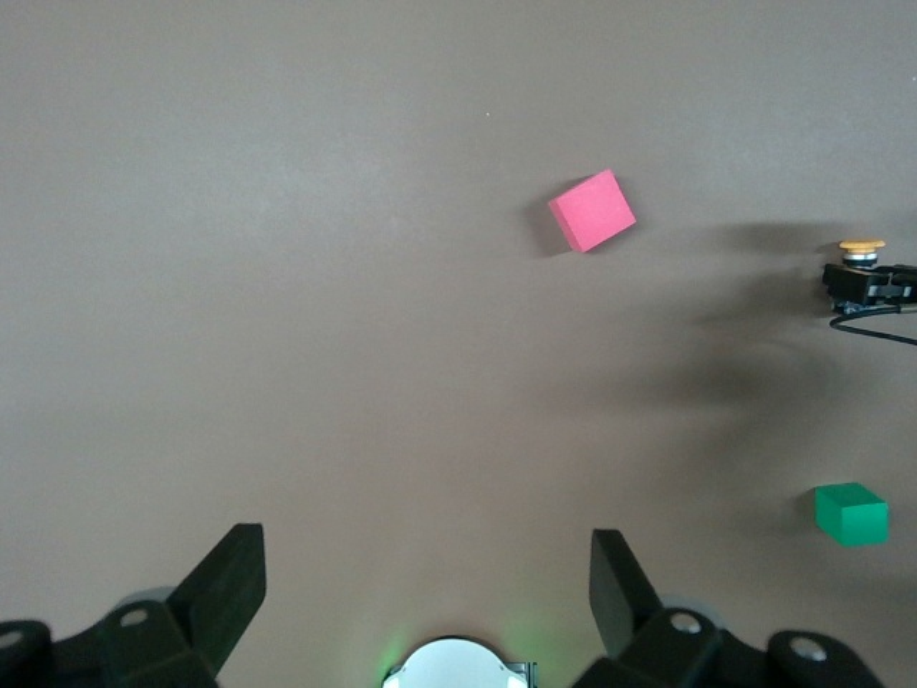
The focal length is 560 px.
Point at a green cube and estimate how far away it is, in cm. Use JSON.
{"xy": [851, 515], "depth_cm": 60.8}
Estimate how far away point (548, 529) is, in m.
0.68
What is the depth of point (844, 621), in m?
0.69
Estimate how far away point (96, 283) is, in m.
0.63
